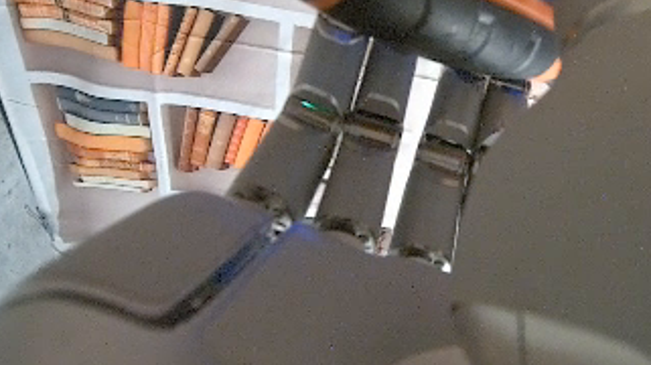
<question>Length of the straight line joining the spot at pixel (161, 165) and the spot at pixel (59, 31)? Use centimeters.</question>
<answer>20.0cm</answer>
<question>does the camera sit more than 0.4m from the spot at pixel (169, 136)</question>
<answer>yes</answer>
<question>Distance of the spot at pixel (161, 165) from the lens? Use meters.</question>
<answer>0.734m</answer>
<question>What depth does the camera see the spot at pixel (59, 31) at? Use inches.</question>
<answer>25.0in</answer>
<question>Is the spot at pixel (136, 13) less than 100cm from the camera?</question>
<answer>yes</answer>
